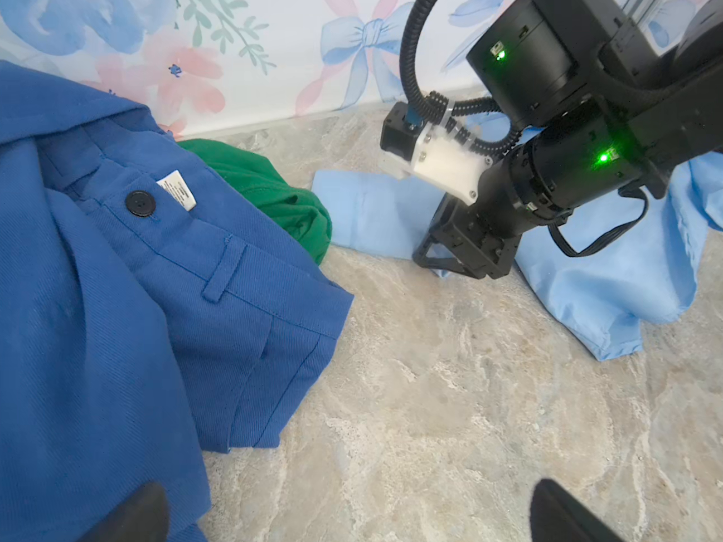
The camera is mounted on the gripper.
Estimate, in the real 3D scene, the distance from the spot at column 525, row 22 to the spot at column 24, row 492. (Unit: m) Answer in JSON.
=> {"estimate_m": 0.354}
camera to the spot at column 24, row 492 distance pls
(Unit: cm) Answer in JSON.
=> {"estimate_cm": 18.2}
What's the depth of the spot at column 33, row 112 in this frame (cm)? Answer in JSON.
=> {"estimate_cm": 30.3}
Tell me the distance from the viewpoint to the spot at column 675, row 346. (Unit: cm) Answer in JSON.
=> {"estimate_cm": 41.6}
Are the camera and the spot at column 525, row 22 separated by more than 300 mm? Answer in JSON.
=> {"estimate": false}
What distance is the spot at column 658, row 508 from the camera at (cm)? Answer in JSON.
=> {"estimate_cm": 31.7}
